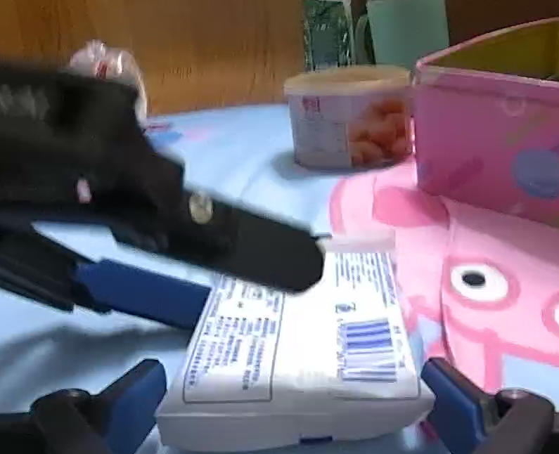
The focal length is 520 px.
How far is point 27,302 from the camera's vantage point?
232mm

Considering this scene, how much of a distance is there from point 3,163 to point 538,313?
6.90 inches

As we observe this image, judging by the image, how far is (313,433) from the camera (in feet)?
0.39

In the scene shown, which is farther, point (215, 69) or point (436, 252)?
point (215, 69)

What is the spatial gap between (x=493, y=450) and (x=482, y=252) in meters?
0.15

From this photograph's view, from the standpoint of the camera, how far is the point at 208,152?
403mm

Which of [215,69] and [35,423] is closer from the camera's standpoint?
[35,423]

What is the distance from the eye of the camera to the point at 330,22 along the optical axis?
48.2 cm

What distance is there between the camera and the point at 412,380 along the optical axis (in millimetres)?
118

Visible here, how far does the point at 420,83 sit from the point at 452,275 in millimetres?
104

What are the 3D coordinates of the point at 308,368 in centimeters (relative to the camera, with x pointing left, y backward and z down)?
(-0.7, -12.5, 3.5)

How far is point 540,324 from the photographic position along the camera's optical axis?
16.9cm

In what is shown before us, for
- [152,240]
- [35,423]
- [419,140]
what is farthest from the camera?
[419,140]

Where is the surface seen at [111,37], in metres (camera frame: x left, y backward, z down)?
(0.211, -0.607, -0.239)

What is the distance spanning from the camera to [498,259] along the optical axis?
20.7cm

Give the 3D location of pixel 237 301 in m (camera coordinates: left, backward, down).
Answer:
(0.013, -0.155, 0.022)

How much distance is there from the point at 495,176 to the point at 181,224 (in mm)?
180

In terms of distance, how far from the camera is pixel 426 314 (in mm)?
184

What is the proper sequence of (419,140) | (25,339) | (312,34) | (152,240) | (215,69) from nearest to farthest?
(152,240) < (25,339) < (419,140) < (312,34) < (215,69)

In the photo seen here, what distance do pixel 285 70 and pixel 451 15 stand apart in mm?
196

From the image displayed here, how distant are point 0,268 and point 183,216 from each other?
0.09 m

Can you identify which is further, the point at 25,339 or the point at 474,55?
the point at 474,55

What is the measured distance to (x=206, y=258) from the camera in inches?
4.61
